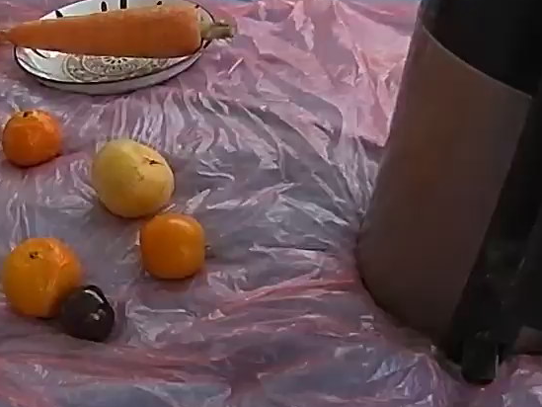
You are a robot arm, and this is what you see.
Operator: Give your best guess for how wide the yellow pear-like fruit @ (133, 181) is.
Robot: I'd estimate 5 cm.
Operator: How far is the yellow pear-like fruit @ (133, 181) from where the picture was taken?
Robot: About 36 cm from the camera.
